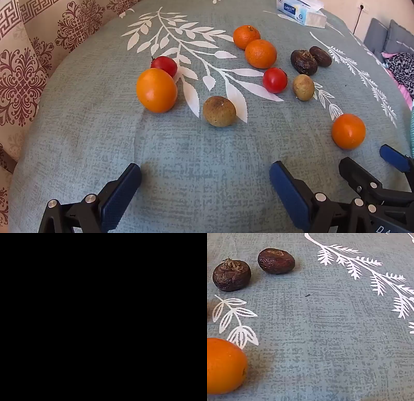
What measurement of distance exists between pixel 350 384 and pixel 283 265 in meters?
0.14

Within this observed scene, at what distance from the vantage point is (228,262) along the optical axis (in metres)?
0.18

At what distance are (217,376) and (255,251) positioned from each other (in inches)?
7.88

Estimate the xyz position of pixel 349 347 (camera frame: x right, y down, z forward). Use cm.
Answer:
(3.0, 2.3, 14.5)

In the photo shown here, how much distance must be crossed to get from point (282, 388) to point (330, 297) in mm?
104

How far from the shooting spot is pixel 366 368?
133mm

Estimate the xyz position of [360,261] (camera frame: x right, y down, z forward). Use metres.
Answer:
(0.071, -0.077, 0.251)

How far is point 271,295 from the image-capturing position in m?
0.18

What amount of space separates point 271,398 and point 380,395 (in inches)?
2.92

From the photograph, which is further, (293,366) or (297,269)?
(297,269)

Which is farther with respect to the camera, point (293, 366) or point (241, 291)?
point (241, 291)

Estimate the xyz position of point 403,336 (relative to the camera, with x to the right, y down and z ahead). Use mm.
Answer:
(86, 14, 162)

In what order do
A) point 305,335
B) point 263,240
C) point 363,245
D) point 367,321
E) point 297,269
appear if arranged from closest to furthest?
point 305,335 < point 367,321 < point 297,269 < point 263,240 < point 363,245

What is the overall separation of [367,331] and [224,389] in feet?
0.40

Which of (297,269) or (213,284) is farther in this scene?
(297,269)

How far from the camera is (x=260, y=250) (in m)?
0.25

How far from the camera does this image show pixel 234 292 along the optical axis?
18.0 centimetres

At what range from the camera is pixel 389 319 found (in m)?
0.17

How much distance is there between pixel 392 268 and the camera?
257mm

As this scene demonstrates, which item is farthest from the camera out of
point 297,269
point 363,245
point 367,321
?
point 363,245

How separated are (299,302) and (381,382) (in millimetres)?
99

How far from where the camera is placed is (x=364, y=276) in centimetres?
22.4

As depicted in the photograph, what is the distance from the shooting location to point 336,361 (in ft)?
0.44
